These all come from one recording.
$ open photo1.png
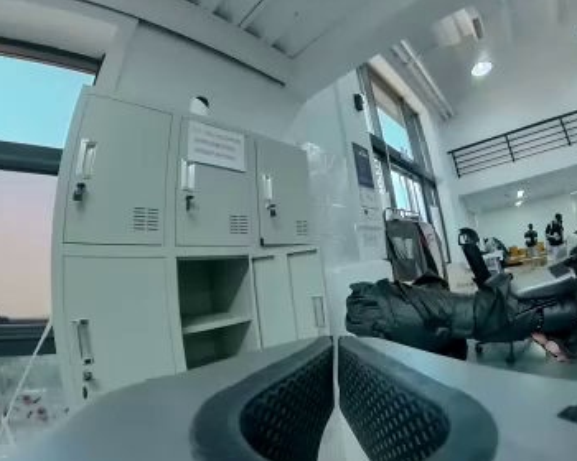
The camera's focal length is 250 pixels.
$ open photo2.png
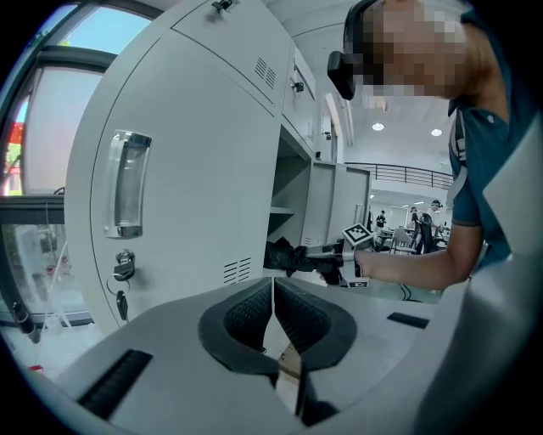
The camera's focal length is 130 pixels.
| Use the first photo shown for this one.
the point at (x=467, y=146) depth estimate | 5.17 m |
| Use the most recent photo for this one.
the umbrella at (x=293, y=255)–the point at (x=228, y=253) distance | 0.22 m |
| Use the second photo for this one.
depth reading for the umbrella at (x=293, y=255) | 0.39 m |
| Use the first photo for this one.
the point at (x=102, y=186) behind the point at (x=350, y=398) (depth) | 0.55 m |
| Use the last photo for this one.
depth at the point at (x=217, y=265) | 0.21 m |
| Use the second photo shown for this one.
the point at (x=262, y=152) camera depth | 0.26 m |
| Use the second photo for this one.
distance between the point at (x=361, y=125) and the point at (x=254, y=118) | 7.10 m |
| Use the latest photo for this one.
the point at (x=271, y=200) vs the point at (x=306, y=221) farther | The point at (x=271, y=200) |
